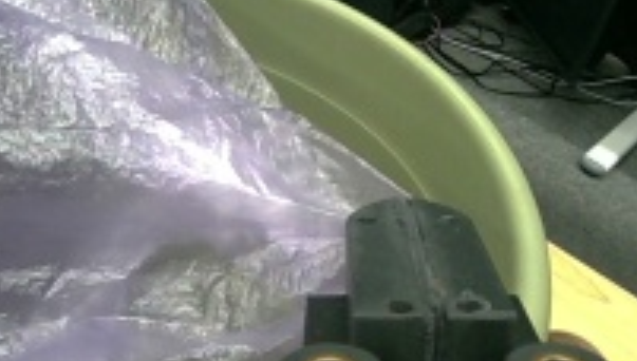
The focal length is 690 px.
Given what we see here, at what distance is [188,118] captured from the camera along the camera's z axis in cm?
16.7

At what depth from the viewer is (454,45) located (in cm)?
198.6

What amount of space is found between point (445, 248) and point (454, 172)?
0.094m

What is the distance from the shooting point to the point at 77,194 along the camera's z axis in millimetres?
144

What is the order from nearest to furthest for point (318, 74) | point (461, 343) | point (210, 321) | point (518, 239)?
point (461, 343), point (210, 321), point (518, 239), point (318, 74)

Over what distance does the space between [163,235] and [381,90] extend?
0.095 metres

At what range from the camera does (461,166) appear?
189mm

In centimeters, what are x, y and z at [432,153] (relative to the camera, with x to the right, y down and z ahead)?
(3.3, -0.8, 20.0)

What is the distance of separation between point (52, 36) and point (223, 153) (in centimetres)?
5.1

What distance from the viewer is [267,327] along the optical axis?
0.136 m

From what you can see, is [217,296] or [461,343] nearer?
[461,343]

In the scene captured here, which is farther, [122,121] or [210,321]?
[122,121]

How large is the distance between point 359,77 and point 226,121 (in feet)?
0.212

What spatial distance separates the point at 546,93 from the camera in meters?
1.904

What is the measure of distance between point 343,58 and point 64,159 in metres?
0.105

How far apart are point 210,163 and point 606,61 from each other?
201.8 cm

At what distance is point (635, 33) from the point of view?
6.175 feet

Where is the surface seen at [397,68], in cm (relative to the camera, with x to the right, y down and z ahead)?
(2.4, -3.4, 21.0)

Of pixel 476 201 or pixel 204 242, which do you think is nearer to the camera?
pixel 204 242

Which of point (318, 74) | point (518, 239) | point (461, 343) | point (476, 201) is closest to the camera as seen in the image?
point (461, 343)

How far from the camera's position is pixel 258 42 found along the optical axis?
0.238 m

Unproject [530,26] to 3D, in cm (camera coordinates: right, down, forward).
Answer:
(59.0, -42.5, 190.0)

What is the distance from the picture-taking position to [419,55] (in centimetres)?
20.6
